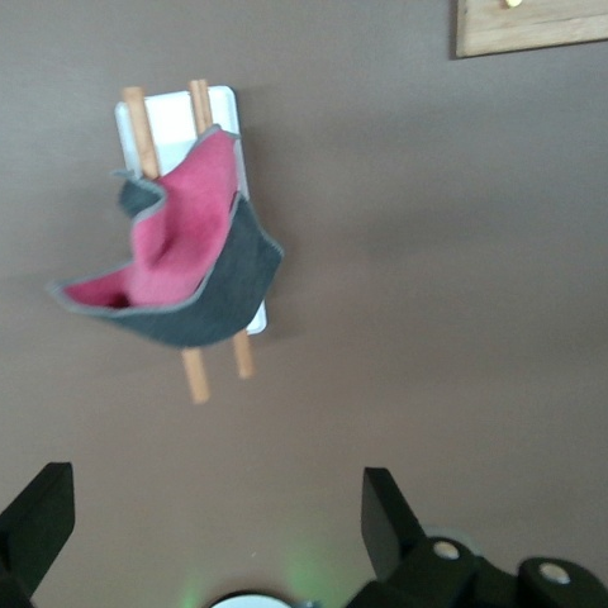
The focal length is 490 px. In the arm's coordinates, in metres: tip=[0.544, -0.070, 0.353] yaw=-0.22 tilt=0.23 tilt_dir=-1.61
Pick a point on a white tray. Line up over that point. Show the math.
White tray: pixel (171, 120)
Where the gripper would land: (222, 304)
Error right in the image ≈ -0.042 m
Error up in the image ≈ 0.136 m
Image right, in the arm's axes = (cos(yaw), sin(yaw)) = (cos(-0.22), sin(-0.22)) = (0.976, -0.218)
Image up, in the arm's axes = (-sin(yaw), cos(yaw)) = (0.218, 0.976)
Move = error right × image right + error up × image up = -0.042 × (0.976, -0.218) + 0.136 × (0.218, 0.976) = (-0.011, 0.142) m
Goal = tip + move = (0.544, -0.070) + (-0.011, 0.142) = (0.533, 0.072) m
Length of the move = √((-0.011)² + 0.142²) = 0.142 m
Lined up already (within 0.02 m)? 0.142 ≥ 0.02, so no
